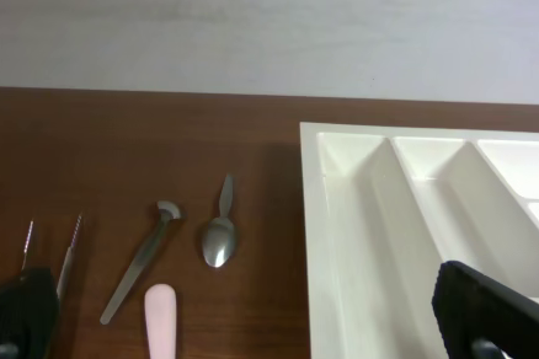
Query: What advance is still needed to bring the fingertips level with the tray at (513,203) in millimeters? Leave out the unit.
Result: 200
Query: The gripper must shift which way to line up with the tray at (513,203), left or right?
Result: right
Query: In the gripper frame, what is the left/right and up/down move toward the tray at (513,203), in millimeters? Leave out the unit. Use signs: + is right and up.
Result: (217, -115)
